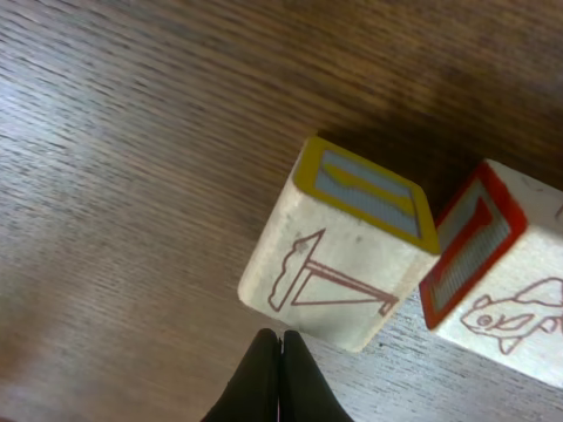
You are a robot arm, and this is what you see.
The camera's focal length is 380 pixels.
The spot at pixel column 219, row 143 sits 9.7 cm from the camera.
Measured in 3D, the distance from the spot at pixel column 474, row 319 to the spot at pixel column 232, row 158 is 6.5 cm.
Looking through the camera, the spot at pixel column 232, row 158 is about 9.8 cm away.
The spot at pixel column 41, row 399 is at a depth of 17.5 cm.
The spot at pixel column 474, row 319 appears at a camera distance of 7.2 cm.
The actual distance between the spot at pixel column 41, row 399 and the spot at pixel column 316, row 195 is close to 18.4 cm.
The depth of the spot at pixel column 293, row 344 is 8.3 cm.
The estimated depth of the spot at pixel column 316, row 195 from the camera is 6.7 cm.
